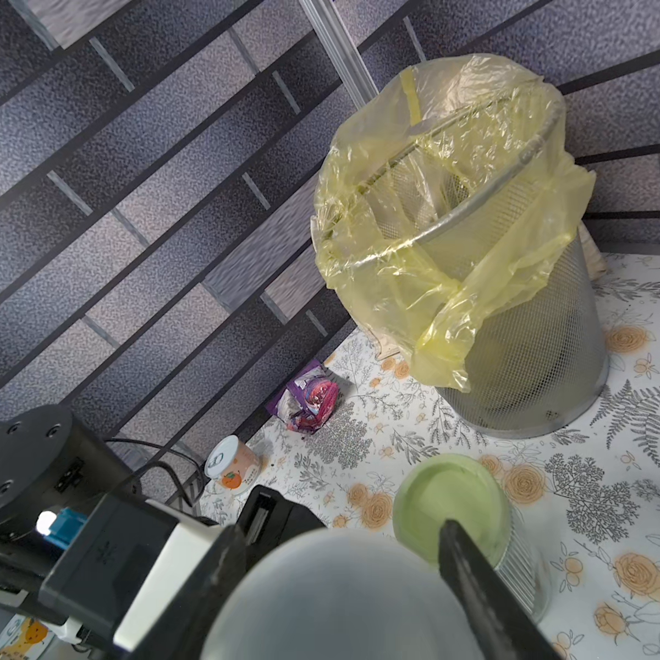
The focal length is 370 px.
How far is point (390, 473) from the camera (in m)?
0.484
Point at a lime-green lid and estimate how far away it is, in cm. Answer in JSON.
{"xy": [450, 489], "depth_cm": 27.1}
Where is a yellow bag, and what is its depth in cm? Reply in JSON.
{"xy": [454, 191], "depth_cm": 44.1}
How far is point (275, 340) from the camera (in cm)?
76.5
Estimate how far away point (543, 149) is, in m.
0.250
